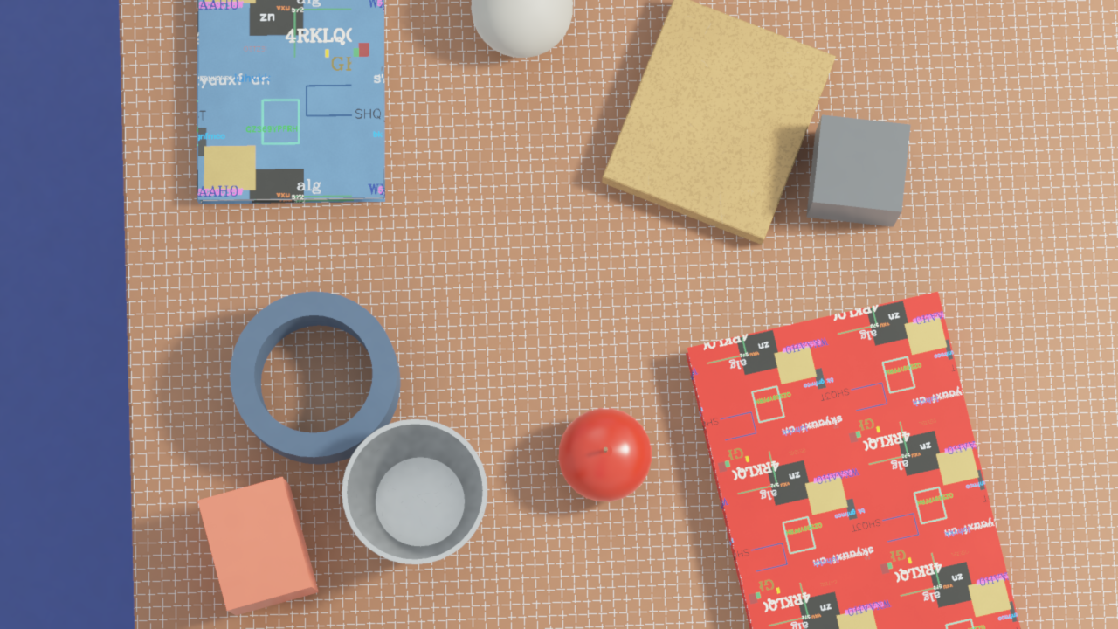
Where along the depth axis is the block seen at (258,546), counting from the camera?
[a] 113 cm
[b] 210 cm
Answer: b
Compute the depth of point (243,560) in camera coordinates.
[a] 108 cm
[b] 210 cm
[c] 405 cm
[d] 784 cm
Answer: b
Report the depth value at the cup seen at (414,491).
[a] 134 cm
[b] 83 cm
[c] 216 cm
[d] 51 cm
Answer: c
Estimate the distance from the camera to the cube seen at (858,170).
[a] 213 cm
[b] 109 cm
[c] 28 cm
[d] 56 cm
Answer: a
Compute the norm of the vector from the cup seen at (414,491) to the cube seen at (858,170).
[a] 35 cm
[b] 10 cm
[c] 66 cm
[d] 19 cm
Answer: a
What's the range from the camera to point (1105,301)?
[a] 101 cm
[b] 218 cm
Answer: b
